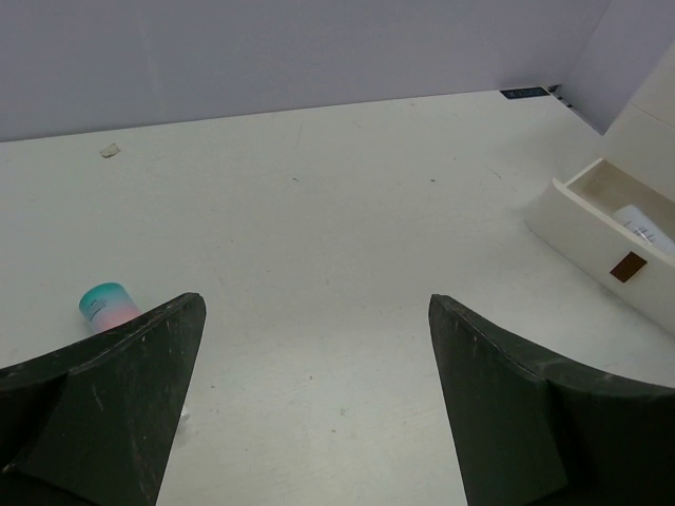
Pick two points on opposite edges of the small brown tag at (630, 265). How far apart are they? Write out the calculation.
Physical size ≈ 3.7 cm
Edges: (616, 279), (640, 256)
Apparent size = √((640 - 616)² + (279 - 256)²) = 33 px
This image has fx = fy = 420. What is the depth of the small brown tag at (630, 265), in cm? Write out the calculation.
Distance from the camera = focal length × physical size / apparent size = 420 × 3.7 / 33 = 47.1 cm
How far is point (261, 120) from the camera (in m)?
0.669
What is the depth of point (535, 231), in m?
0.573
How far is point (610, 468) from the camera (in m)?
0.057
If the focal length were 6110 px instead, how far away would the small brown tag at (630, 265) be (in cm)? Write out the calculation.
Distance from the camera = focal length × physical size / apparent size = 6110 × 3.7 / 33 = 685.1 cm
